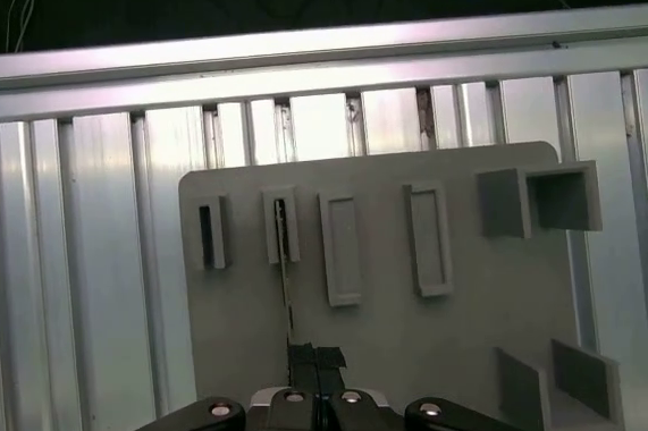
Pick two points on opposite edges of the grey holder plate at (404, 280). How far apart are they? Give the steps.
Actual size ≈ 20.6 cm
Opposite edges: (191, 321), (571, 289)
Size in pixels = sqrt((571 - 191)^2 + (321 - 289)^2) = 381 px
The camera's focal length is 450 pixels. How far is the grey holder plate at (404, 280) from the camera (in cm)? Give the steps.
Distance = focal length * actual size / size in pixels = 450 * 20.6 / 381 = 24.3 cm
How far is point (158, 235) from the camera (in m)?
0.24
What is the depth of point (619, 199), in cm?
25.3
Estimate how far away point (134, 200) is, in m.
0.24
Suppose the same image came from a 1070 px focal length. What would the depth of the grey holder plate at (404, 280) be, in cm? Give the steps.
Distance = focal length * actual size / size in pixels = 1070 * 20.6 / 381 = 57.9 cm
